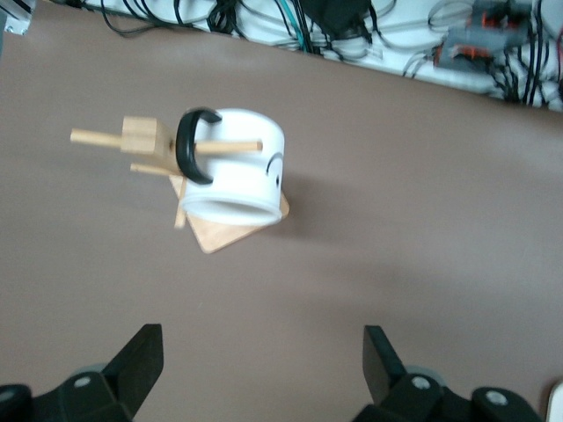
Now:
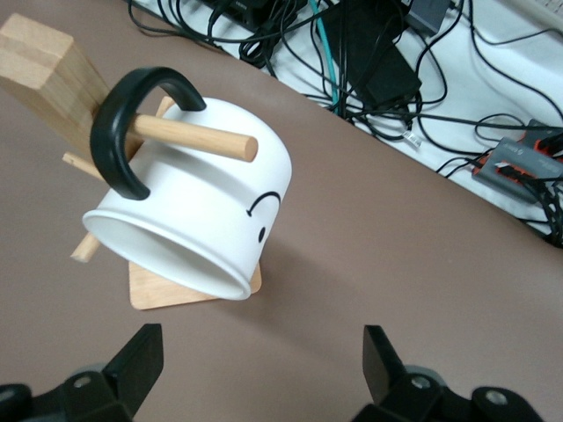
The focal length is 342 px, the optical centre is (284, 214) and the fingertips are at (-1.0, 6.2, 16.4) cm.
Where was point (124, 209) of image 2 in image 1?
[201, 192]
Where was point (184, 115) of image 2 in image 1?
[211, 126]
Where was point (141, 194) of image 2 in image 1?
[209, 181]
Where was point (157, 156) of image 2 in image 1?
[209, 157]
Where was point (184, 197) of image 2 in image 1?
[231, 175]
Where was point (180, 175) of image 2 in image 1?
[224, 163]
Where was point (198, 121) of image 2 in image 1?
[220, 129]
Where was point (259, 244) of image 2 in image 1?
[278, 186]
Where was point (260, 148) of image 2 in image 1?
[264, 140]
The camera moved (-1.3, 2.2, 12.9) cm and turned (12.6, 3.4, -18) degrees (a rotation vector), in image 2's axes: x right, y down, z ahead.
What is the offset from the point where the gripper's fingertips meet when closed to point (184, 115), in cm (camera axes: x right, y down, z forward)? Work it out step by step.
Match in image 1: (211, 126)
Lens distortion: small
Without the rotation = (211, 126) rotated by (-12.6, -3.4, 18) degrees = (212, 181)
Parallax in y = 181 − 115 = 66 px
Pixels from centre = 181 − 214 = -33 px
Depth = (focal length × move down − pixels from centre × move ahead) / parallax = (342 × 2.2 − (-33) × 12.9) / 66 = (752.4 − (-425.7)) / 66 = 1178.1 / 66 = 17.8 cm
Right of the camera = (x − centre x) × depth / focal length = (184 − 284) × 17.8 / 342 = -5.2 cm
Down from the camera = (y − centre y) × depth / focal length = (115 − 214) × 17.8 / 342 = -5.2 cm
From the fingertips = (right, down, depth) − fingertips = (-5.2, -5.2, 17.8) − (-1.0, 6.2, 16.4) = (-4.2, -11.4, 1.4) cm
Between the fingers? no
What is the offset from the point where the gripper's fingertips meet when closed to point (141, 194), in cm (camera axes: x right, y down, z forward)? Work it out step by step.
Match in image 1: (209, 181)
Lens distortion: small
Without the rotation = (209, 181) rotated by (-12.6, -3.4, 18) degrees = (190, 230)
Parallax in x = 190 − 141 = 49 px
Pixels from centre = 190 − 284 = -94 px
Depth = (focal length × move right − pixels from centre × move ahead) / parallax = (342 × (-1.3) − (-94) × 12.9) / 49 = (-444.6 − (-1212.6)) / 49 = 768 / 49 = 15.7 cm
Right of the camera = (x − centre x) × depth / focal length = (141 − 284) × 15.7 / 342 = -6.6 cm
Down from the camera = (y − centre y) × depth / focal length = (194 − 214) × 15.7 / 342 = -0.9 cm
From the fingertips = (right, down, depth) − fingertips = (-6.6, -0.9, 15.7) − (-1.0, 6.2, 16.4) = (-5.6, -7.1, -0.7) cm
Between the fingers? no
